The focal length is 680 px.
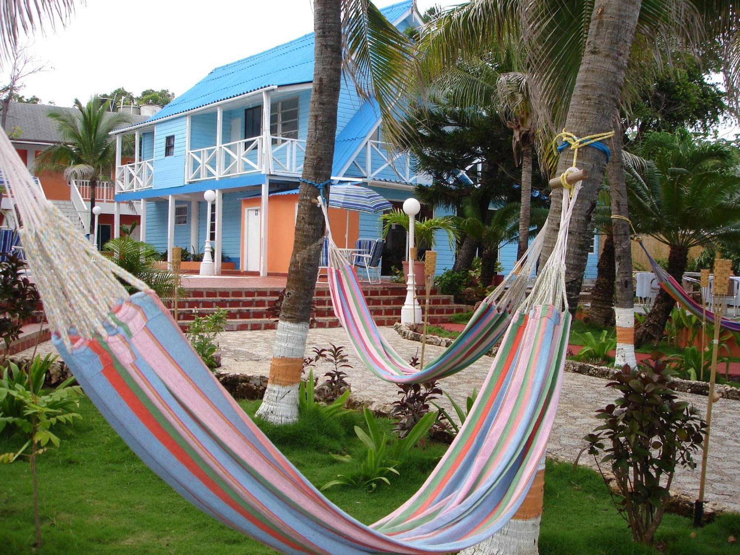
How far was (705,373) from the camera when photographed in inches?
282

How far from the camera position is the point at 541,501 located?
282 cm

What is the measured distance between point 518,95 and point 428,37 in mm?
3255

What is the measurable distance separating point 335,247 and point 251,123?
1347 cm

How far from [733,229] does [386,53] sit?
5301mm

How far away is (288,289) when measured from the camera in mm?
4508

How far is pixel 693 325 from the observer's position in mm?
8773

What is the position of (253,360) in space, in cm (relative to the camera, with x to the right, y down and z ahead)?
(-119, 85, 691)

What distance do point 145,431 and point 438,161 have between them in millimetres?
11806

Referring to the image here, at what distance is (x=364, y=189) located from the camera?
42.4 feet

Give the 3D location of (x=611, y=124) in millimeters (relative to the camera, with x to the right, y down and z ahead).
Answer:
(1091, -690, 3045)

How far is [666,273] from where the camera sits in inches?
289

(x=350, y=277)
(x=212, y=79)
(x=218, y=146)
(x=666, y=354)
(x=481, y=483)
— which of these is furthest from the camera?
(x=212, y=79)

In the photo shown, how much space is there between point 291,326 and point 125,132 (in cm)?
1743

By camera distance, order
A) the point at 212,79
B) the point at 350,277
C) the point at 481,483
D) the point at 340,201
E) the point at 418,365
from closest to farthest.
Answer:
the point at 481,483
the point at 350,277
the point at 418,365
the point at 340,201
the point at 212,79

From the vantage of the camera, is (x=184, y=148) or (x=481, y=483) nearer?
(x=481, y=483)

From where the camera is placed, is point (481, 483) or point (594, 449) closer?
point (481, 483)

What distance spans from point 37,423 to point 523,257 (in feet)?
9.17

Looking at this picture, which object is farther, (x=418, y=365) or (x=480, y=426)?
(x=418, y=365)

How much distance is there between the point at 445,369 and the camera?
11.5 ft

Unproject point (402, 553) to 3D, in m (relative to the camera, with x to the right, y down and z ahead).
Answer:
(0.09, 0.79, 1.93)

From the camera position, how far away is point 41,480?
3725 millimetres

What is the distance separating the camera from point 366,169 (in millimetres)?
15320
